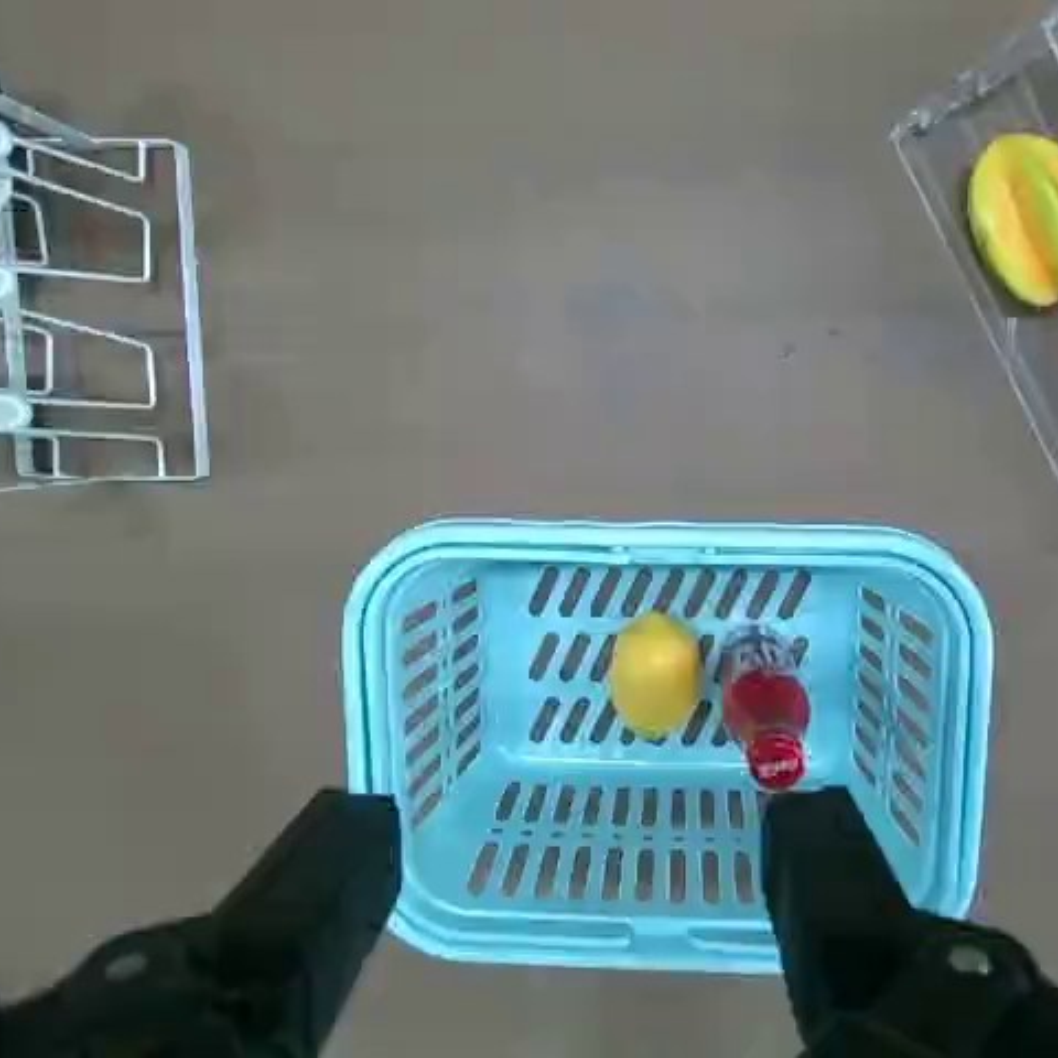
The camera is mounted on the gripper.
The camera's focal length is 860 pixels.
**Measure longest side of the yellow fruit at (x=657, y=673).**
8.1 cm

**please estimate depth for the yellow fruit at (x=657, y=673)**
54.7 cm

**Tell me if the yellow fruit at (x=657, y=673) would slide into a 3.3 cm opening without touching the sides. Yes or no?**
no

